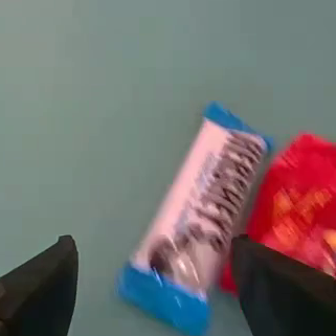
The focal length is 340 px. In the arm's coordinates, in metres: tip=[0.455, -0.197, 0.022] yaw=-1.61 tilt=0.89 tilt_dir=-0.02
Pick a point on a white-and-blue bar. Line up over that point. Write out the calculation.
White-and-blue bar: at (200, 213)
Spot straight below the gripper: (155, 261)
Offset right in the image ~ 0.017 m
Offset up in the image ~ 0.017 m
Image right, in the arm's axes = (cos(yaw), sin(yaw)) = (cos(-1.61), sin(-1.61)) = (-0.039, -0.999)
Image up, in the arm's axes = (-sin(yaw), cos(yaw)) = (0.999, -0.039)
Move = offset right * image right + offset up * image up = 0.017 * (-0.039, -0.999) + 0.017 * (0.999, -0.039) = (0.016, -0.018) m
Goal = tip + move = (0.455, -0.197) + (0.016, -0.018) = (0.471, -0.215) m
Length of the move = sqrt(0.016**2 + (-0.018)**2) = 0.024 m
Already lined up (within 0.02 m)? 0.024 >= 0.02, so no
